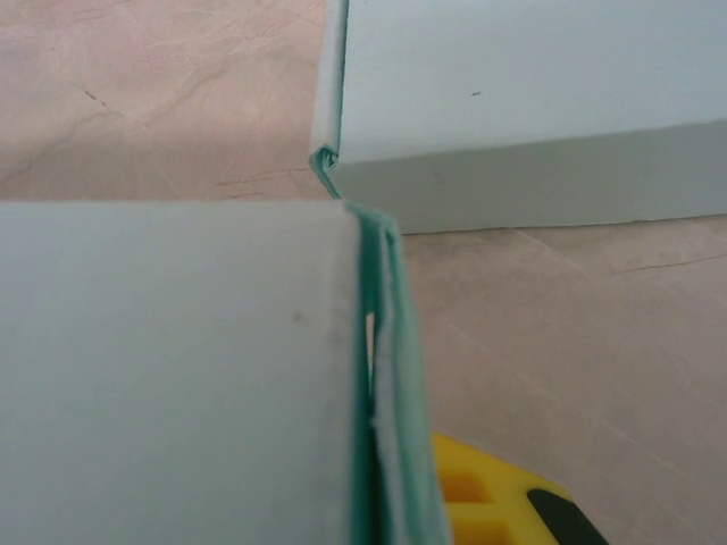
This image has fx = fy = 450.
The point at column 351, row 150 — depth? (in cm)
10.5 centimetres
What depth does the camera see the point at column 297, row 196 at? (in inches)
6.1 inches
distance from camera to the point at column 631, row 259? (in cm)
12.0 centimetres
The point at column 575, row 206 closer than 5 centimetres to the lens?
no
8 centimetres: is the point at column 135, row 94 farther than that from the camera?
yes
